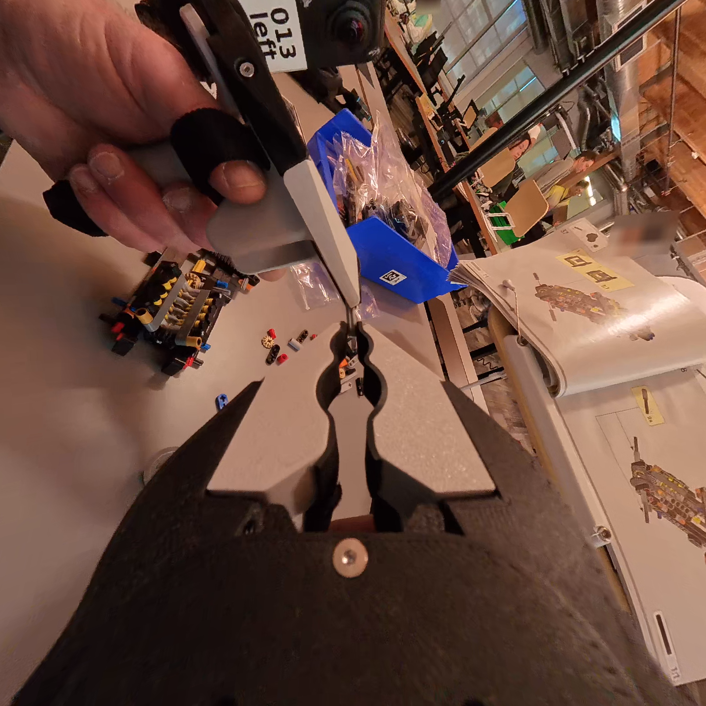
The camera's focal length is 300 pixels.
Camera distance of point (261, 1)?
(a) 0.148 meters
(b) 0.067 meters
a

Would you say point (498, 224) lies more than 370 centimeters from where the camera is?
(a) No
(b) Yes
a

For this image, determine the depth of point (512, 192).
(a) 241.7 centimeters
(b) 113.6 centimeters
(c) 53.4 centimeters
a

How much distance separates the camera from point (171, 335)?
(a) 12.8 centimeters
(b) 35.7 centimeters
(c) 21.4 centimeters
c

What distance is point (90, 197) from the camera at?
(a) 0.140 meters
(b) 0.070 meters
a

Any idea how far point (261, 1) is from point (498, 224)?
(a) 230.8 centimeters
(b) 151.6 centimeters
a

